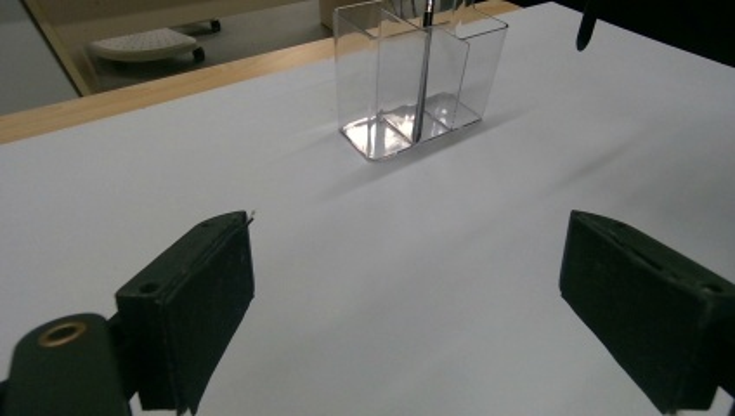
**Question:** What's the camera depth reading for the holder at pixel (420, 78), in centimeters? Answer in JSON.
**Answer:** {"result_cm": 27.0}

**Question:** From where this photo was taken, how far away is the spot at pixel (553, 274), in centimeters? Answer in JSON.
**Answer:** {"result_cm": 23.2}

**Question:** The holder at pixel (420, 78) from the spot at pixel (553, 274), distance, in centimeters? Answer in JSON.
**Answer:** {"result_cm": 16.0}

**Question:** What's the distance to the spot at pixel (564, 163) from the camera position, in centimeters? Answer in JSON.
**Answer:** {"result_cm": 30.8}

